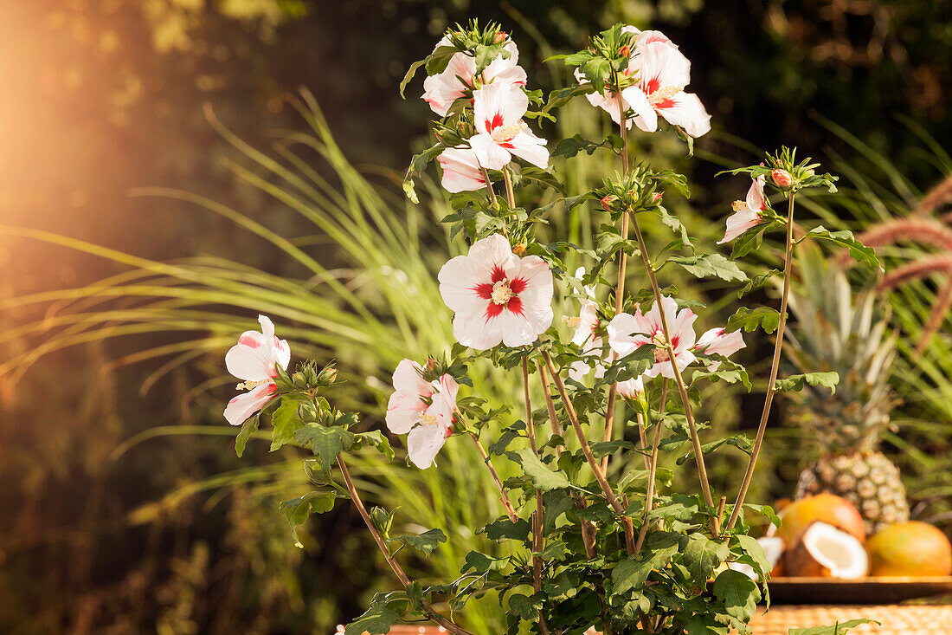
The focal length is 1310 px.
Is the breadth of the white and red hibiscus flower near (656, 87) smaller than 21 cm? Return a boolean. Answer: True
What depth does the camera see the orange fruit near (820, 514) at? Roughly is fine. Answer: 152 cm.
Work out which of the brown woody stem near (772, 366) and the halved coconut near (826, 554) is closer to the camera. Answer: The brown woody stem.
